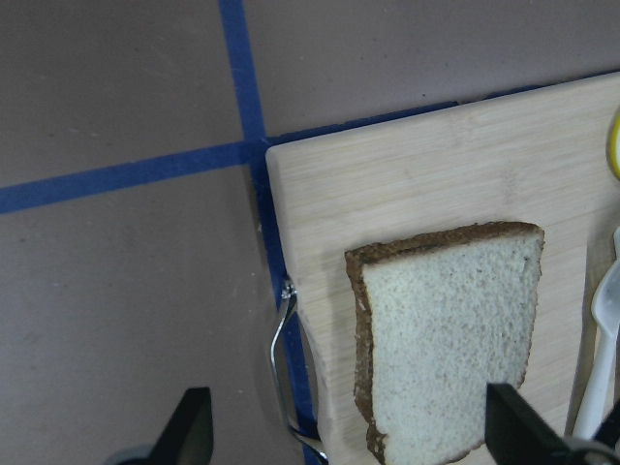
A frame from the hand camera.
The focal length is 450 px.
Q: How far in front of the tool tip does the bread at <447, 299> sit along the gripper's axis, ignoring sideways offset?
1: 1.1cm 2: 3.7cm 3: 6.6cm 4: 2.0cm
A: 3
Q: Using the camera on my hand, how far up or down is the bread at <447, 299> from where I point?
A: 1.7cm up
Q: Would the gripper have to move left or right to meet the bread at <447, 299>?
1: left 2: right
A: 2
